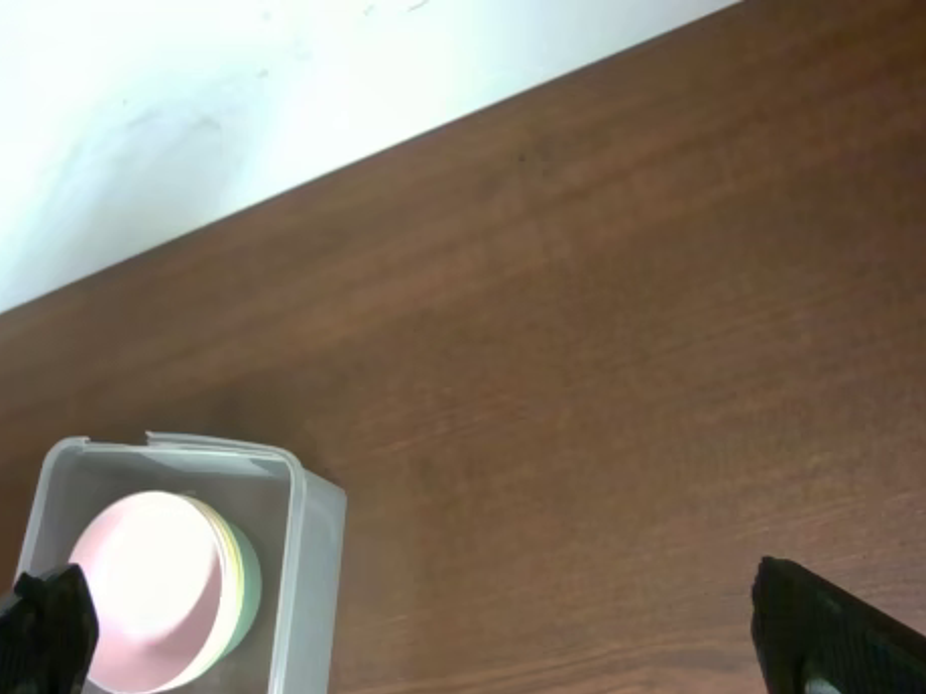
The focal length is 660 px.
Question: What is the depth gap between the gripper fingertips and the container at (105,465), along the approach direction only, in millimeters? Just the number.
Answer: 298

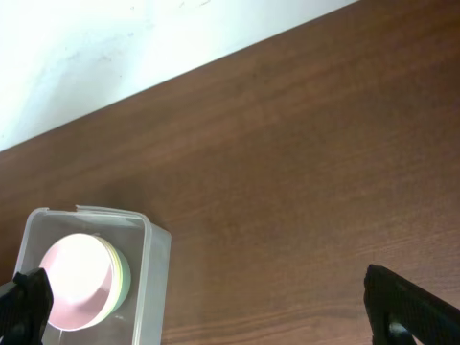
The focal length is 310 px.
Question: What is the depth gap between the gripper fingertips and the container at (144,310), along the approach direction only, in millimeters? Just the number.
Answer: 189

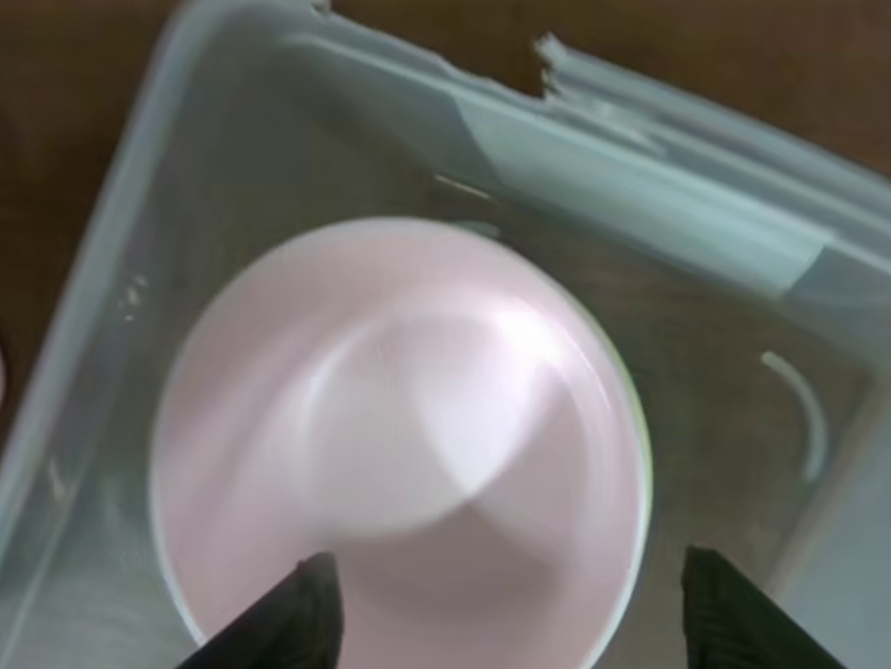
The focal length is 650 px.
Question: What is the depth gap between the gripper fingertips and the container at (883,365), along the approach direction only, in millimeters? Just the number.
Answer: 94

